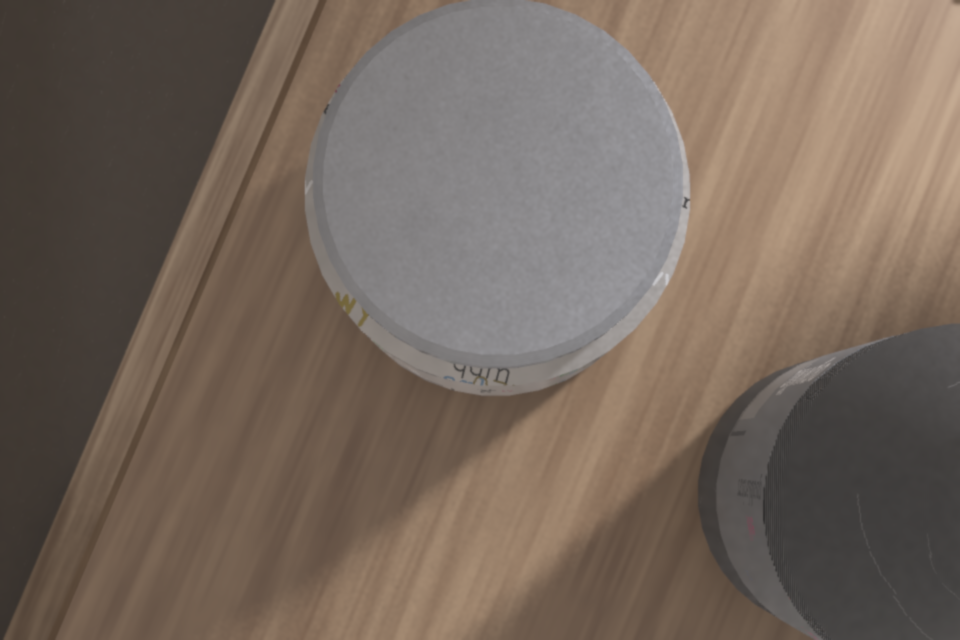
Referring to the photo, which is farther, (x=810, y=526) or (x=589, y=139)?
(x=589, y=139)

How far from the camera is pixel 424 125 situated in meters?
0.394

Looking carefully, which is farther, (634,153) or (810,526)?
(634,153)

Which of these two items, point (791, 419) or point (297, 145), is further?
point (297, 145)

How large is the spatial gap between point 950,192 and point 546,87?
135 millimetres

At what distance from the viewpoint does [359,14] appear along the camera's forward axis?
493 millimetres

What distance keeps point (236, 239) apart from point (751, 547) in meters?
0.152

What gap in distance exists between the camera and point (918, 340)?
0.346 m

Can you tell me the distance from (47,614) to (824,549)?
3.769ft

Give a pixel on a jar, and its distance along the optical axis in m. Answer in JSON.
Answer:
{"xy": [497, 195], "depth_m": 0.393}

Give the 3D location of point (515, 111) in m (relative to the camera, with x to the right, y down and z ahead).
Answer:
(0.006, -0.038, 0.394)

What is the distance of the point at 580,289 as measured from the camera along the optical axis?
15.43 inches

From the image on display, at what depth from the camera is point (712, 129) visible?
0.491m

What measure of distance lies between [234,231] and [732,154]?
11.3cm

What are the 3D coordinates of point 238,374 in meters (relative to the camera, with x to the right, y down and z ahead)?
(-0.054, 0.012, 0.488)

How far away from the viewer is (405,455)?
487 millimetres

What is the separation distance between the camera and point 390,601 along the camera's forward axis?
1.591ft

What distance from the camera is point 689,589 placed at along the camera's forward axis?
1.591ft
